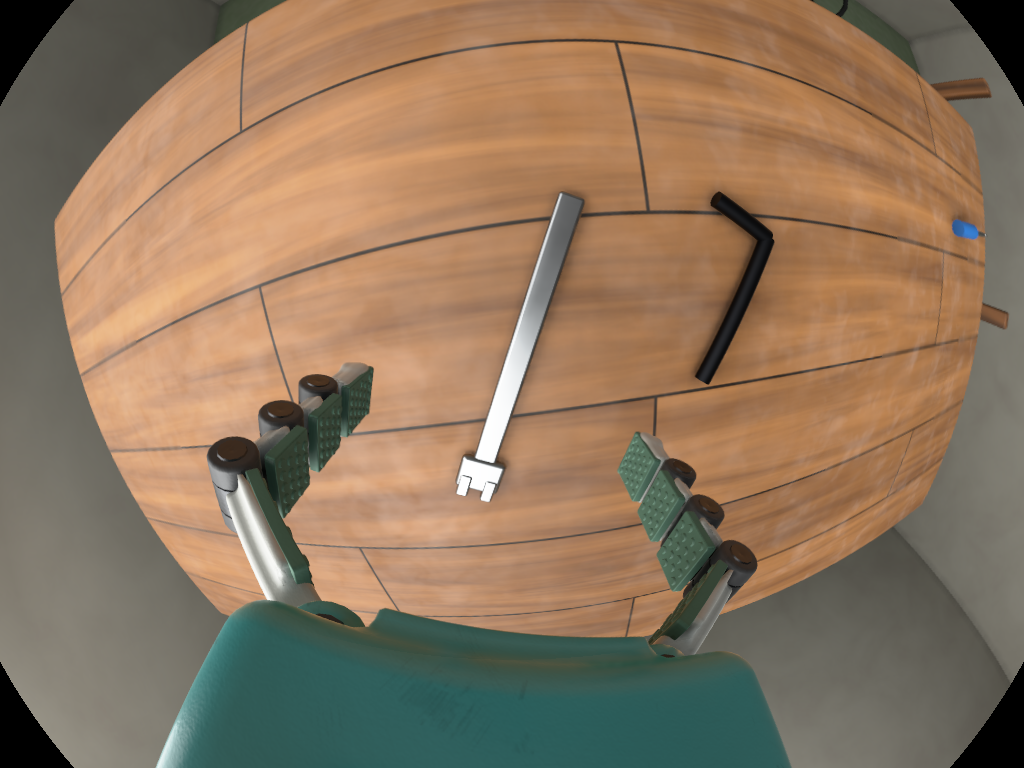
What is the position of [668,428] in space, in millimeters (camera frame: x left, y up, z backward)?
(-113, -32, -234)

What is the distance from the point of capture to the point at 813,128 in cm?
14.4

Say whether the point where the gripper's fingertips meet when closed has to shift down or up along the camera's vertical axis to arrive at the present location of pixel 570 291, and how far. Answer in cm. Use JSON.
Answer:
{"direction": "up", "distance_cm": 7.1}

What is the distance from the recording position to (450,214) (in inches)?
7.18

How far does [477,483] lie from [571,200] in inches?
7.63

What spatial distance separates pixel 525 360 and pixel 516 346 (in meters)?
0.010

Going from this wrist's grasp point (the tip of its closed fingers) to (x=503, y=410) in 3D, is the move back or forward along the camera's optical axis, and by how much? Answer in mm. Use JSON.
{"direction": "forward", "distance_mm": 74}

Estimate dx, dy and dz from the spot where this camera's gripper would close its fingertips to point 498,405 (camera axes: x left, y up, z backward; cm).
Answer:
(0.5, 0.3, -7.2)

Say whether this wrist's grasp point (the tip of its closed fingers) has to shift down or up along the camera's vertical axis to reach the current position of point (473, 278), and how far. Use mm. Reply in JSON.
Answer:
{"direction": "up", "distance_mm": 78}

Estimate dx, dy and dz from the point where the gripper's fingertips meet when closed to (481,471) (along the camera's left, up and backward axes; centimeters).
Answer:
(1.7, -4.4, -8.9)

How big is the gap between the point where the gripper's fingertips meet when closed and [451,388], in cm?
8.2

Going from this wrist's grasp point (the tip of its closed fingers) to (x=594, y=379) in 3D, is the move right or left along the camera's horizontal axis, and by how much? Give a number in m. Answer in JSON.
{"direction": "right", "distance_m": 0.057}

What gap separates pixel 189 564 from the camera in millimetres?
334

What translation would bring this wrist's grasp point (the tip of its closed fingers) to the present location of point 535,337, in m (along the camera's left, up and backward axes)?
(-0.018, 0.044, -0.056)

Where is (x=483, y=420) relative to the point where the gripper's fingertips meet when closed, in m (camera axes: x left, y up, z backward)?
(0.015, -0.007, -0.082)

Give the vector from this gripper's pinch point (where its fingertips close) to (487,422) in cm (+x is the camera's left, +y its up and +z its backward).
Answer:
(1.2, -0.8, -7.7)

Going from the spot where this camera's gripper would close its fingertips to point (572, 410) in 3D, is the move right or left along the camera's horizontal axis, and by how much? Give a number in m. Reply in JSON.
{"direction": "right", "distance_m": 0.044}

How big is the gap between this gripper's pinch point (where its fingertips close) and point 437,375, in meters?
0.085

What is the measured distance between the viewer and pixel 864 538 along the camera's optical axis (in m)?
0.324
